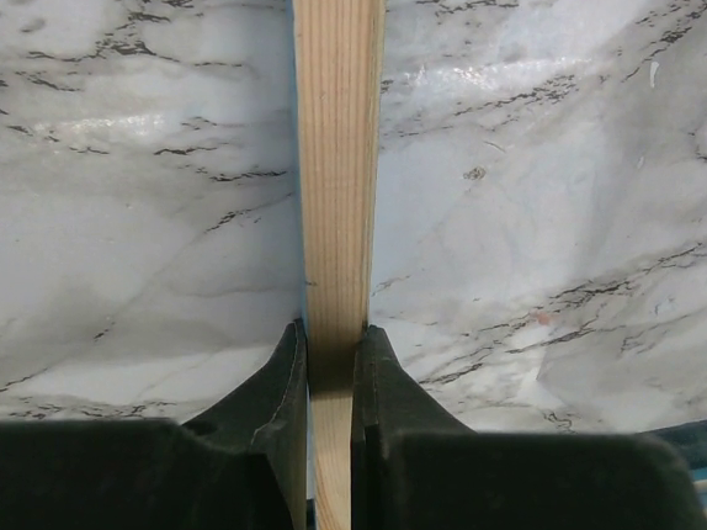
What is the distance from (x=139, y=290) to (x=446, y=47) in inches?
3.93

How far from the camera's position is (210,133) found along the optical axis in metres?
0.111

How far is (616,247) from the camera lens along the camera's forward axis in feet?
0.511

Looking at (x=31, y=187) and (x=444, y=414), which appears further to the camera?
(x=31, y=187)

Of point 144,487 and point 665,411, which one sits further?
point 665,411

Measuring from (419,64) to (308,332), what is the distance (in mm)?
69

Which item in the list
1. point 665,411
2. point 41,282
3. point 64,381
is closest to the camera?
point 41,282

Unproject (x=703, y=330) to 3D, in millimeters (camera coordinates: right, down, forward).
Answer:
(144, 27, 193)

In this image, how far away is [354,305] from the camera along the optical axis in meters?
0.121

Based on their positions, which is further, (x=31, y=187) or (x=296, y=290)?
(x=296, y=290)

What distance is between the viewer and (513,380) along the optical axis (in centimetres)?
18.7

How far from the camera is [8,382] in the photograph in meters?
0.142

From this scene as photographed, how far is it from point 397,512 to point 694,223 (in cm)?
16.9

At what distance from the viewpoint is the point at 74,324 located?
5.30 inches

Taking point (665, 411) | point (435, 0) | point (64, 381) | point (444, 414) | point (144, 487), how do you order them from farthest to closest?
point (665, 411) > point (64, 381) > point (435, 0) > point (444, 414) > point (144, 487)

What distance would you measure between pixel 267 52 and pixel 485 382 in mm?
140

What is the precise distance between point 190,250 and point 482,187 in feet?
0.265

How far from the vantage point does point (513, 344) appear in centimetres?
17.5

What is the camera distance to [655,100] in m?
0.127

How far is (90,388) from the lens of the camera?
150 mm

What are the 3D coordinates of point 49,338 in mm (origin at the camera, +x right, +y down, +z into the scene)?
(-86, 21, 136)

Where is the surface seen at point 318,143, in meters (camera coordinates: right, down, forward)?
(-0.007, -0.025, 0.100)

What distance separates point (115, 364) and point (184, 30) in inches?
3.87
